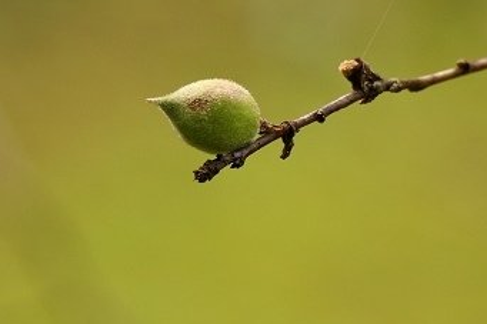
how long the unripe green fruit at [213, 114] is (centimeters)? -> 2.0 cm.
Measure the width of the unripe green fruit at [213, 114] from the image. Give it in centimeters. -> 1.3 cm.
